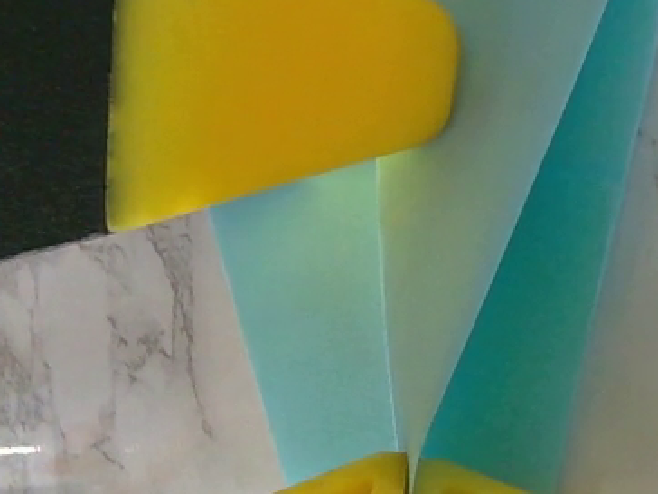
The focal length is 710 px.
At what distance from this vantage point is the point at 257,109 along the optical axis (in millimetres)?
68

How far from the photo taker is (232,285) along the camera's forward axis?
5.59 inches

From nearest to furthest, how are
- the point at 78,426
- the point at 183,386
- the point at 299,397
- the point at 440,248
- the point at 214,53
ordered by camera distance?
1. the point at 214,53
2. the point at 440,248
3. the point at 299,397
4. the point at 183,386
5. the point at 78,426

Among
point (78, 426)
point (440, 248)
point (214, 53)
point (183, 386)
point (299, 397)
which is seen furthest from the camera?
point (78, 426)

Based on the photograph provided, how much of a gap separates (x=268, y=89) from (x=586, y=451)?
0.056m

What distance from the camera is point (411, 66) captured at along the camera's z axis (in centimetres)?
7.8

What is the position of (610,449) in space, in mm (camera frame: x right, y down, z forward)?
(33, 24, 81)

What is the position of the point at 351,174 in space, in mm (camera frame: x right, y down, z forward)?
(4, -12, 116)

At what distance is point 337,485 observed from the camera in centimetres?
8.3

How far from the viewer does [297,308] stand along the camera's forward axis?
4.91 inches

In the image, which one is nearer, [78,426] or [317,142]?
[317,142]

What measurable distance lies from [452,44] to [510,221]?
23 millimetres

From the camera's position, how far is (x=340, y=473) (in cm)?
8.5

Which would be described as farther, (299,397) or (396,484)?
(299,397)

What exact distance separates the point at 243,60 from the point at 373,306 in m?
0.053

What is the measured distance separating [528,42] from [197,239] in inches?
3.45

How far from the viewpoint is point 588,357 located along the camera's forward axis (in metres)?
0.083

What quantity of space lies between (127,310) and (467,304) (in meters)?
0.104

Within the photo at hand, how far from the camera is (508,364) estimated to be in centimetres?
8.9

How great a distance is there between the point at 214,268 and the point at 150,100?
0.086 metres

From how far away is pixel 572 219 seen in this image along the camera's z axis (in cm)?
8.3

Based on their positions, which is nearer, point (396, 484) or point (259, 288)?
point (396, 484)

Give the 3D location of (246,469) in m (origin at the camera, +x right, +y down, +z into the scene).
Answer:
(-0.015, 0.041, 0.134)
